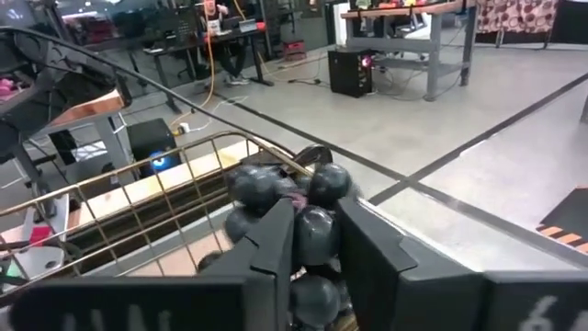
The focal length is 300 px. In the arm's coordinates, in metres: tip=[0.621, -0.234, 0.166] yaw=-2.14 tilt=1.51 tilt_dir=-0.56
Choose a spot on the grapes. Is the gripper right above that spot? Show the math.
Grapes: pixel (317, 237)
Where the gripper would land: (321, 213)
Error right in the image: about -0.002 m
Error up in the image: about -0.017 m
Image right, in the arm's axes = (cos(yaw), sin(yaw)) = (cos(-2.14), sin(-2.14)) = (-0.539, -0.842)
Image up, in the arm's axes = (-sin(yaw), cos(yaw)) = (0.842, -0.539)
Move = error right * image right + error up * image up = -0.002 * (-0.539, -0.842) + (-0.017) * (0.842, -0.539) = (-0.013, 0.011) m
New position = tip + move = (0.621, -0.234) + (-0.013, 0.011) = (0.608, -0.223) m
Length of the move = sqrt((-0.013)^2 + 0.011^2) = 0.017 m
Lined up (within 0.02 m)? 0.017 < 0.02, so yes
